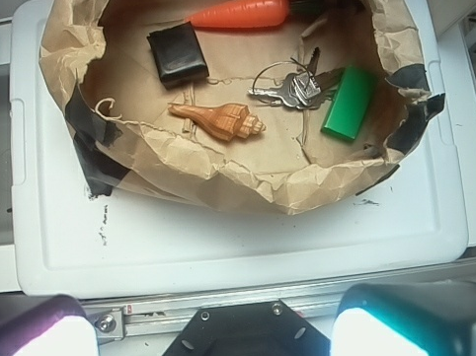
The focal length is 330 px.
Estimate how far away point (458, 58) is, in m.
0.298
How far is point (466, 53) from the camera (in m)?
0.297
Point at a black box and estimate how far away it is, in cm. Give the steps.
Pixel: (178, 55)
Endpoints: (170, 28), (186, 82)
Apparent size = sqrt((186 - 170)^2 + (82 - 28)^2) = 56 px
Real size ≈ 5.0 cm
Depth = focal length * real size / apparent size = 330 * 5.0 / 56 = 29.5 cm
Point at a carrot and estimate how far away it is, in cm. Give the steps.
Pixel: (240, 10)
Endpoints: (188, 19), (290, 7)
Apparent size = sqrt((290 - 188)^2 + (19 - 7)^2) = 103 px
Real size ≈ 9.3 cm
Depth = focal length * real size / apparent size = 330 * 9.3 / 103 = 29.8 cm
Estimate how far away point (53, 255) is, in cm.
29.2
